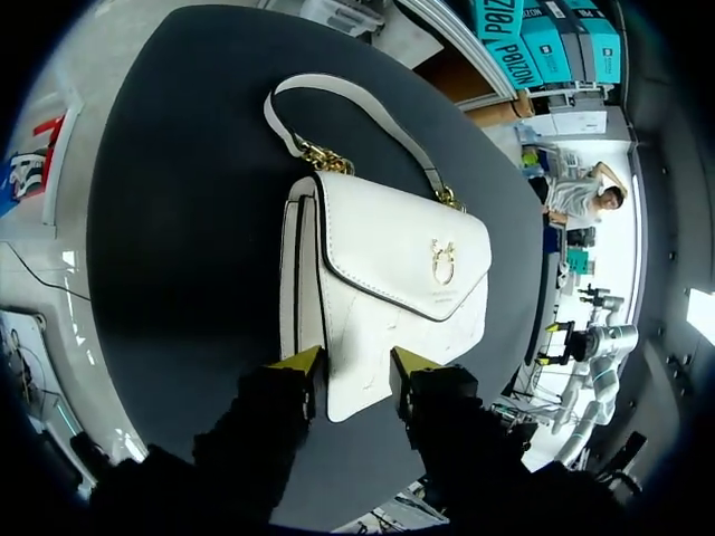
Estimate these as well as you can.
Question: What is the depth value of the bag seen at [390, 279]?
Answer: 5 inches.

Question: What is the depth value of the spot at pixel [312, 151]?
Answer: 6 inches.

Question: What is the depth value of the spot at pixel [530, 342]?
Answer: 44 inches.

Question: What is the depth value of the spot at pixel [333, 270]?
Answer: 4 inches.

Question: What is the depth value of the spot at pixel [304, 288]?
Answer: 5 inches.

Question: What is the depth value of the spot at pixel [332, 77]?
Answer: 6 inches.

